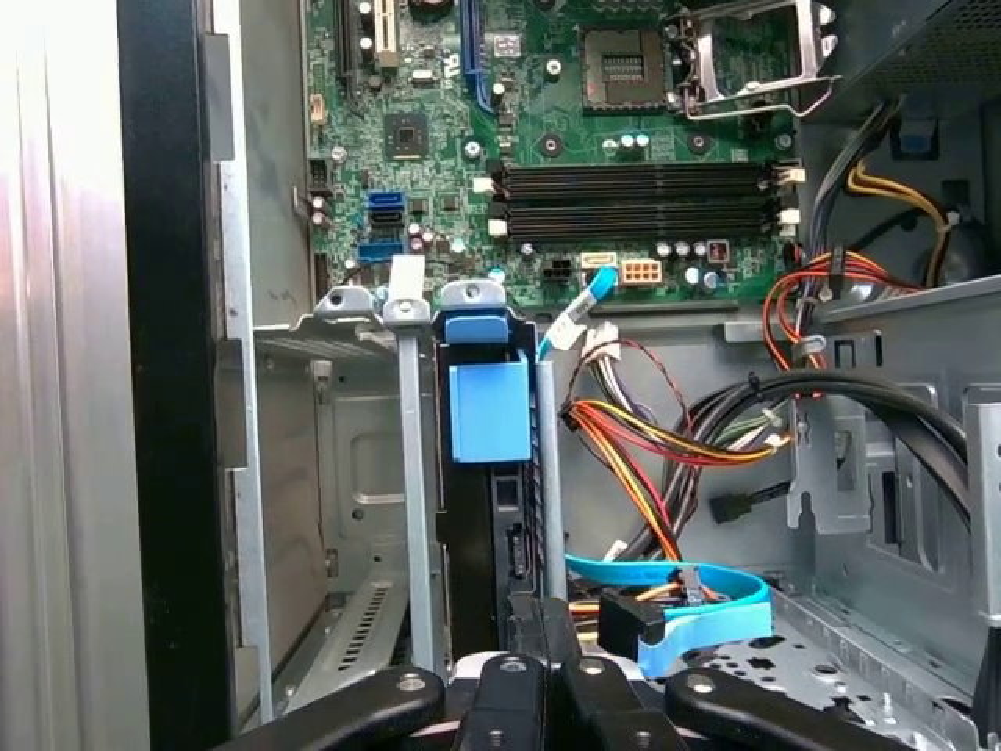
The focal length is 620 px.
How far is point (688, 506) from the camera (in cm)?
26.1
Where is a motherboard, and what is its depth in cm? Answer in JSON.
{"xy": [512, 141], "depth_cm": 30.6}
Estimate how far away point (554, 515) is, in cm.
17.4
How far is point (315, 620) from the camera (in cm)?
28.2
